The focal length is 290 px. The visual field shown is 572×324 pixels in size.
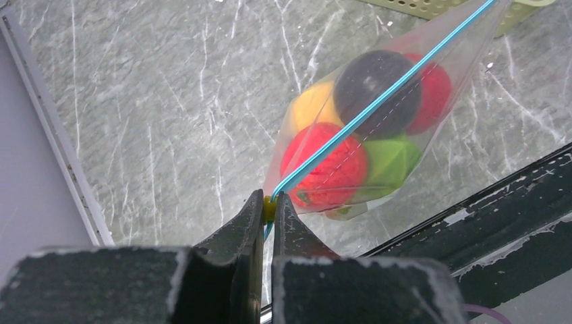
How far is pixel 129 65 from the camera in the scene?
0.462m

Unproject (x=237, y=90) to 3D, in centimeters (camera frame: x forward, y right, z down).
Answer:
(43.1, -7.1, -10.9)

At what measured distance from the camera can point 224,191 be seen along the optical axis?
41.9cm

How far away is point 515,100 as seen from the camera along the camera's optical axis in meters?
0.372

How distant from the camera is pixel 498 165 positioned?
14.50 inches

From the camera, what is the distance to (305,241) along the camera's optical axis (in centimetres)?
8.5

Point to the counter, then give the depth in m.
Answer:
(168, 102), 0.446 m

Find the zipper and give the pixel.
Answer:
(377, 103)

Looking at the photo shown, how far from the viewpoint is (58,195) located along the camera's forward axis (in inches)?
18.67

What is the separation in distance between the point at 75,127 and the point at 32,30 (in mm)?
199

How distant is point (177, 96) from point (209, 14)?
5.39 inches

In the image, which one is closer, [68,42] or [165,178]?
[165,178]

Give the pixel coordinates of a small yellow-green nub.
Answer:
(269,208)

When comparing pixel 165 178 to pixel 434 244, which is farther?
pixel 165 178

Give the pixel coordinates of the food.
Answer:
[324,165]

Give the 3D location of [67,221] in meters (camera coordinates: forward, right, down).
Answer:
(0.461, -0.349, 0.093)

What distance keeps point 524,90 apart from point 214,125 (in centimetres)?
41.9

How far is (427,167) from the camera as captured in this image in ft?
1.251

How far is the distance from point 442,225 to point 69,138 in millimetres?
575

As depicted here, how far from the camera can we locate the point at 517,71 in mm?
375

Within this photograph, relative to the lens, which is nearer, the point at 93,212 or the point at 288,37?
the point at 288,37
